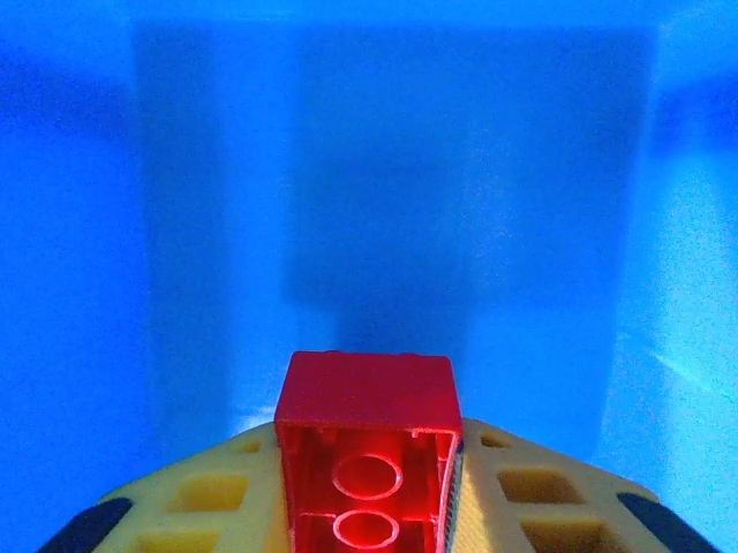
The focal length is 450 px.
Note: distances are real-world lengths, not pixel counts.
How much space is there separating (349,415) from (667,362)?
0.081 metres

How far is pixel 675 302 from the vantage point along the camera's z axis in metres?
0.105

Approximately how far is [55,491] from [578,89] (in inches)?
5.87

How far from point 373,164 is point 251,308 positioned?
5.0 centimetres

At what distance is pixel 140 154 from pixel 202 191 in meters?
0.018

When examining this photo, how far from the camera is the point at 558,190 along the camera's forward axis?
0.373ft

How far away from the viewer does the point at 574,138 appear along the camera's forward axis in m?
0.111

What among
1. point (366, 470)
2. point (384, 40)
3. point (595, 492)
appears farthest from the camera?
point (384, 40)

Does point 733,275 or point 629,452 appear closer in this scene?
point 733,275

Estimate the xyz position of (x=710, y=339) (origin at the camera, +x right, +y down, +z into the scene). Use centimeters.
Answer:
(7.4, 1.3, 9.5)

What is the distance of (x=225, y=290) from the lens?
12.3cm

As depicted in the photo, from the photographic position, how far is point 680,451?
0.103m

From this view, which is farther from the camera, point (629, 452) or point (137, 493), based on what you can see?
point (629, 452)

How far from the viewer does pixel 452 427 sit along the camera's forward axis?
0.247 feet

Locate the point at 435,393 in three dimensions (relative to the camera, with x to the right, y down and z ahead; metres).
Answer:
(0.013, 0.021, 0.082)

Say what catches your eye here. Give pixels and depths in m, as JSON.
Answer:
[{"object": "red lego", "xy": [367, 404], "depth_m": 0.078}]

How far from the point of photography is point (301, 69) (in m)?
0.110

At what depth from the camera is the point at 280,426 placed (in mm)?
76
